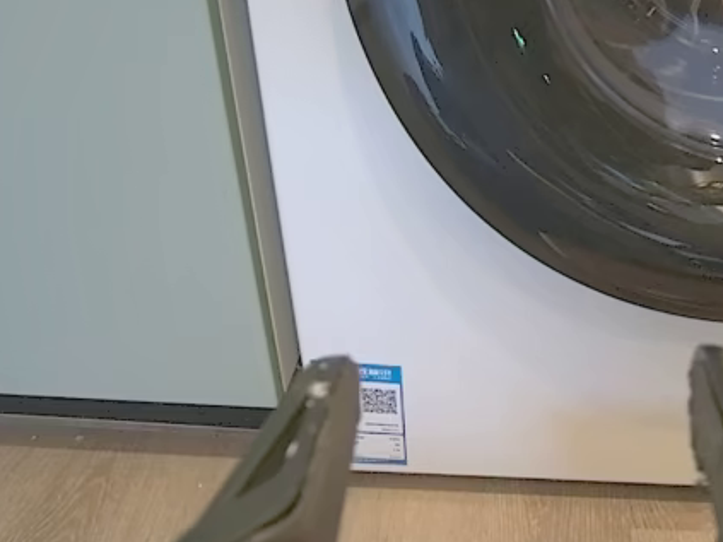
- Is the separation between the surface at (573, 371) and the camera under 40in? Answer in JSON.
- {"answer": true}
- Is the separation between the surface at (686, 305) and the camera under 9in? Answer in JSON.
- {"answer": false}
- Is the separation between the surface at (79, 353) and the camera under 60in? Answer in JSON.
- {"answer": true}
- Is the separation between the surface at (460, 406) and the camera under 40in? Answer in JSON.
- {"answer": true}
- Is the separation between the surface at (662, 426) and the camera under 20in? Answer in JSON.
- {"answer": false}
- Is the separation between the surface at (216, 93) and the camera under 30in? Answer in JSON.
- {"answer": true}
